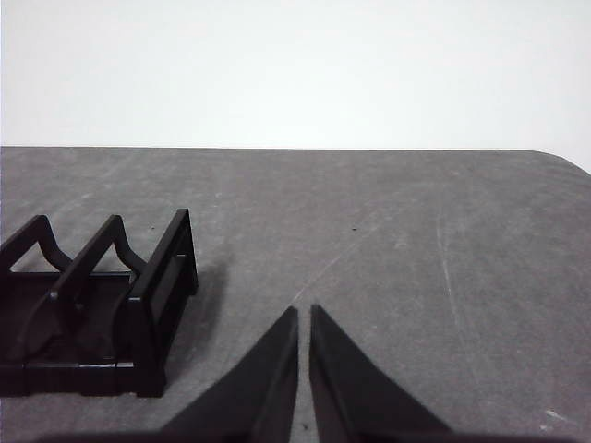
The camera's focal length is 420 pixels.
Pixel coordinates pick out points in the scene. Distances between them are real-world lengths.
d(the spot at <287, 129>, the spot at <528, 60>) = 39.5 centimeters
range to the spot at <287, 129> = 70.5 centimeters
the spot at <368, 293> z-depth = 36.5 centimeters
